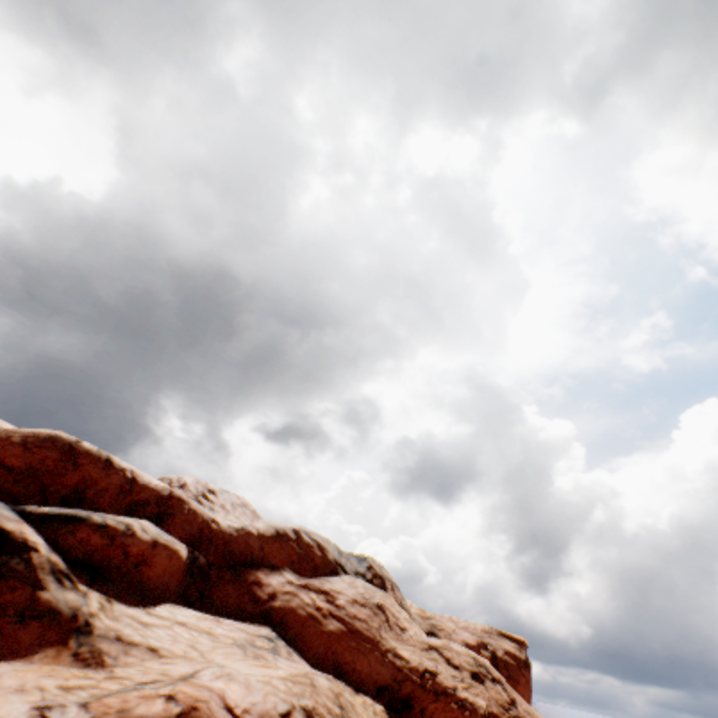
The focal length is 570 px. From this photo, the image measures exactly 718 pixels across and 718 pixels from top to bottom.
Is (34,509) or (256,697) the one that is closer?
(256,697)

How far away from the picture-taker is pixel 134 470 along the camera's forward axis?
30683 millimetres

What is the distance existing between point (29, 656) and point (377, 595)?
18867mm

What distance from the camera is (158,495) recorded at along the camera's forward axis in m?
29.9

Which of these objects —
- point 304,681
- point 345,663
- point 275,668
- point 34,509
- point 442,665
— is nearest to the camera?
point 304,681

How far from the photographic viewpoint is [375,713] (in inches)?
953

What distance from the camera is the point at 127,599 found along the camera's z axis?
2345 cm

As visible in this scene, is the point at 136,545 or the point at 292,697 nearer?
the point at 292,697

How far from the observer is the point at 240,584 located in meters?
29.0

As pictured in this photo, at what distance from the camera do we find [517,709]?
29.8 metres

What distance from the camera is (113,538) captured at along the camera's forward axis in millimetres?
24969

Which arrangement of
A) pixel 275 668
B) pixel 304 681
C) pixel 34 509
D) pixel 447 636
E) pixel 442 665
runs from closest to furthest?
pixel 304 681, pixel 275 668, pixel 34 509, pixel 442 665, pixel 447 636

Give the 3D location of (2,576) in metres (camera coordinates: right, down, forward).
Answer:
(-11.90, 7.52, 20.40)

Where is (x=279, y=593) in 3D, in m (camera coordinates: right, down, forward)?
(-3.95, 12.27, 29.17)

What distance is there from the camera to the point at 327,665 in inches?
1055

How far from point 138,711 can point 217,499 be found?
84.0 ft

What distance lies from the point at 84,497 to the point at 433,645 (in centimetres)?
1988

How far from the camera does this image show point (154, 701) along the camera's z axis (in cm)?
1609

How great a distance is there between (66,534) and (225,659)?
8.46 meters

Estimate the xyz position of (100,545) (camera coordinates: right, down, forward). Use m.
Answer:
(-10.54, 7.95, 24.62)

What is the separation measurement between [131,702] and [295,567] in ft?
54.0

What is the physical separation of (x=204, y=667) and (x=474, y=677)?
17.8 metres

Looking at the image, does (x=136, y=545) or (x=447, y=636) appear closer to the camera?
(x=136, y=545)
